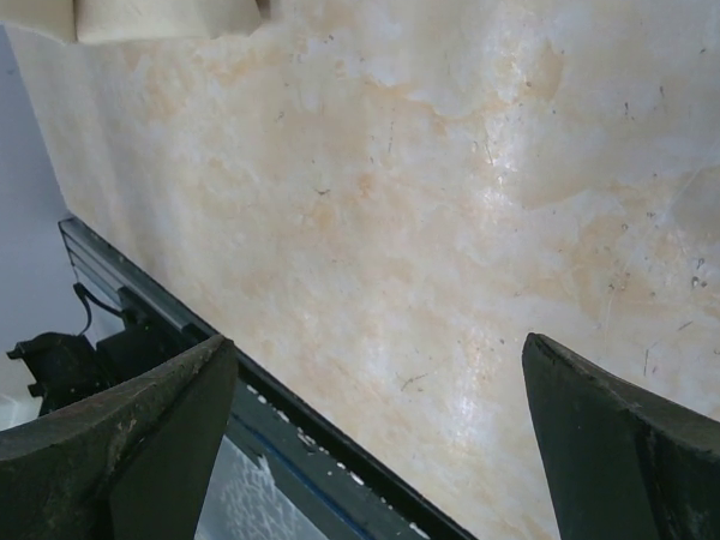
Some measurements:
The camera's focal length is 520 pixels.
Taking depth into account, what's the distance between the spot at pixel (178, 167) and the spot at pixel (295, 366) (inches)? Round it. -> 7 inches
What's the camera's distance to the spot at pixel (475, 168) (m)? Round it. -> 0.22 meters
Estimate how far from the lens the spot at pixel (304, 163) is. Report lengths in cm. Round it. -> 30 centimeters
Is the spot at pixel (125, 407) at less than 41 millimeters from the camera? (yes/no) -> no
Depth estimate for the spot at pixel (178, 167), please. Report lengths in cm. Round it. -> 43 centimeters
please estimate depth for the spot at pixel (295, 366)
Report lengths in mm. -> 412 millimeters
